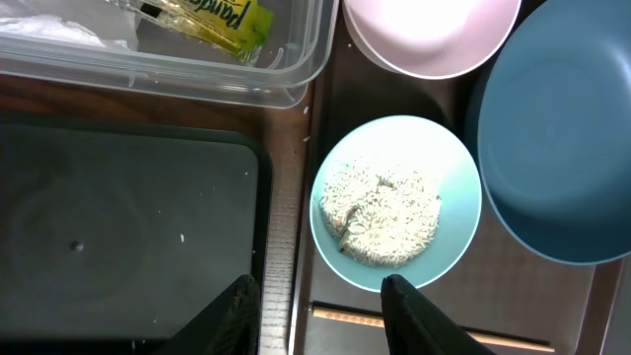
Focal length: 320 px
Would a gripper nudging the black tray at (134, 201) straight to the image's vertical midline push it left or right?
Right.
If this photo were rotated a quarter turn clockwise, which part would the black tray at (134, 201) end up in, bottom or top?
Top.
